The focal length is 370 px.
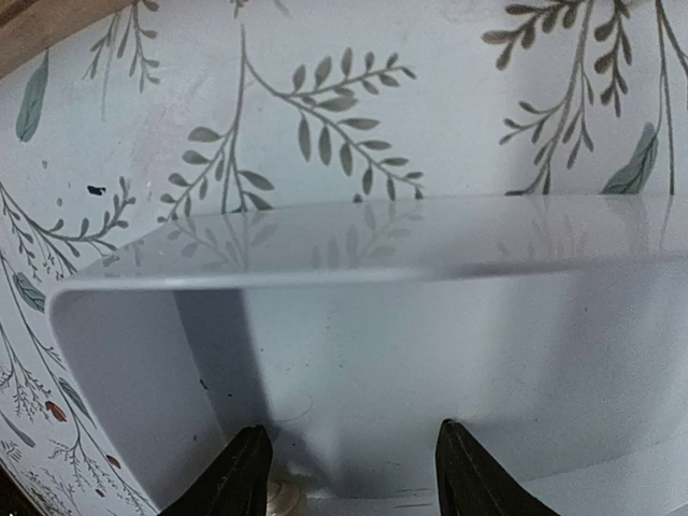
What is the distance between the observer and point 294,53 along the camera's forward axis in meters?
0.064

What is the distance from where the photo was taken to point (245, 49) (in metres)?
0.063

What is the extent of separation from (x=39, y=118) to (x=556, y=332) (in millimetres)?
145

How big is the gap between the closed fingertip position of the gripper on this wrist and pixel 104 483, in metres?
0.133

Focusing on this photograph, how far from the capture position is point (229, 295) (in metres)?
0.081

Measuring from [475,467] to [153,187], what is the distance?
3.76 inches

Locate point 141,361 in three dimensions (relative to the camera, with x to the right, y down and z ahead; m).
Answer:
(-0.041, 0.021, 0.064)

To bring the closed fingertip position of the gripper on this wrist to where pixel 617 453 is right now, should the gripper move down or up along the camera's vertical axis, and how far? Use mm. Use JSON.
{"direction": "down", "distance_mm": 23}

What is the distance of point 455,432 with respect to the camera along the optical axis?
84 mm

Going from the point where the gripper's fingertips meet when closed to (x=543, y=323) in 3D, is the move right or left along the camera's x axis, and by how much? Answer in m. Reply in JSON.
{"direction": "right", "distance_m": 0.047}

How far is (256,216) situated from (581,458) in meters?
0.133

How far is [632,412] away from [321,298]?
0.112m

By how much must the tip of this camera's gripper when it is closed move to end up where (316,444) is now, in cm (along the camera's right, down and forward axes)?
(-1.0, 0.4, 0.5)

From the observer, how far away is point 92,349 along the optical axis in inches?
2.00

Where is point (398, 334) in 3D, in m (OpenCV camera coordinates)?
(0.012, 0.018, 0.083)

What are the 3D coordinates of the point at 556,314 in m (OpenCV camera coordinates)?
(0.051, 0.014, 0.079)

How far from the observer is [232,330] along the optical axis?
0.278 feet

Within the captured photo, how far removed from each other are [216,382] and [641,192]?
0.120 metres

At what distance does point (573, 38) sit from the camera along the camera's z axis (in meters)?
0.058

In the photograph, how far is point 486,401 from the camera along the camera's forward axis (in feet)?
0.292

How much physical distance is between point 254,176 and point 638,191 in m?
0.089

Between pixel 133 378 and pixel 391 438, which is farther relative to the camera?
pixel 391 438

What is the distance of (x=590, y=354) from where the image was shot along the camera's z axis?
8.2 cm

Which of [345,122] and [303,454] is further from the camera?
[303,454]

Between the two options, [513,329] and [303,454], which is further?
[303,454]
